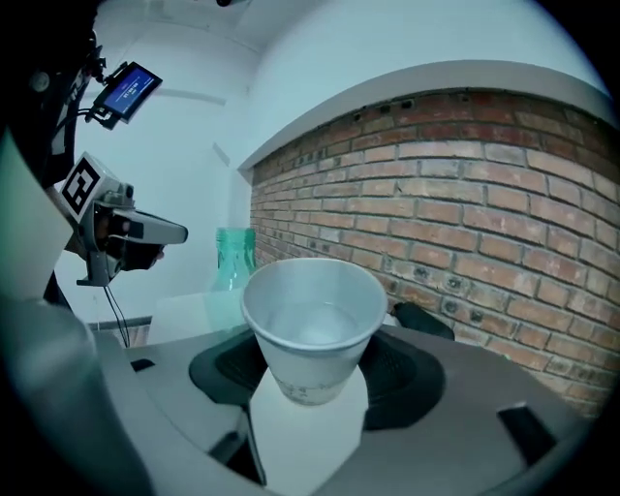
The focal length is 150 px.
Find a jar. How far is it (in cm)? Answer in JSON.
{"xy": [232, 257], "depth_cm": 20.4}
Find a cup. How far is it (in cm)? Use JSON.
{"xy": [313, 325], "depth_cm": 10.2}
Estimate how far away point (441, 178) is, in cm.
28.6
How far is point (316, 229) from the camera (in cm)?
64.0
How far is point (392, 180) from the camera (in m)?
0.385
